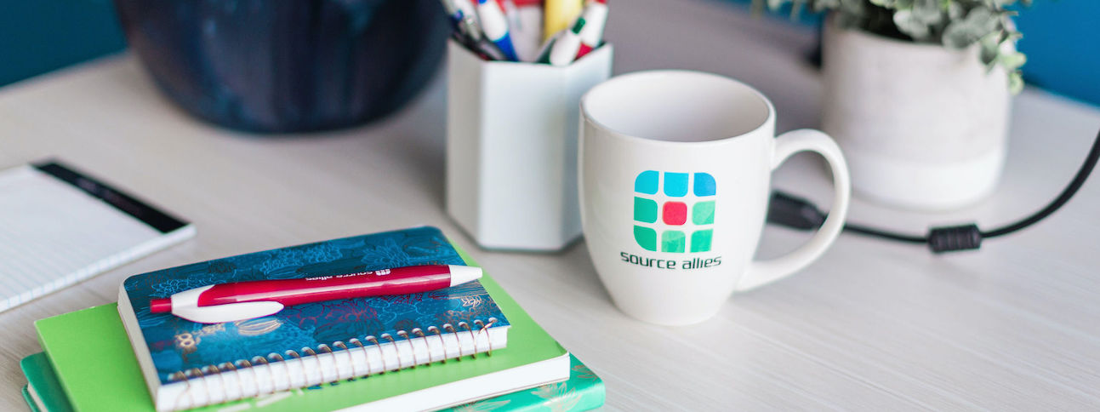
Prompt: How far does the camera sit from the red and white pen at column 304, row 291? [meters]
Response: 0.634 m

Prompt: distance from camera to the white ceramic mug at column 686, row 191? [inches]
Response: 25.6 in

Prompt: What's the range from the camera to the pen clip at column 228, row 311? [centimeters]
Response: 61.9 cm

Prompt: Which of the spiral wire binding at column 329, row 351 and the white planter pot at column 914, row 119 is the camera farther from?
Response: The white planter pot

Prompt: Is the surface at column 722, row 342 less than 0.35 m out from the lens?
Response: No

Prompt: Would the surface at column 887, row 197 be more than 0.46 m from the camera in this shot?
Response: Yes

